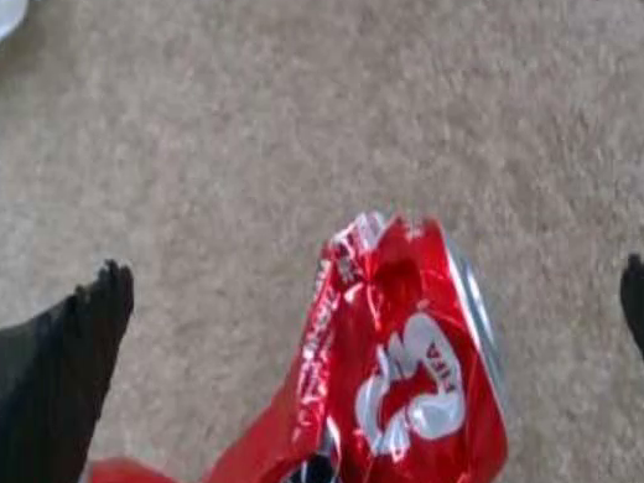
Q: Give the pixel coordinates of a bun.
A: not visible
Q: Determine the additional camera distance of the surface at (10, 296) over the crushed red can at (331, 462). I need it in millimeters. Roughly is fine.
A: about 65 mm
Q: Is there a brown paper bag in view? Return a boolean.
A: false
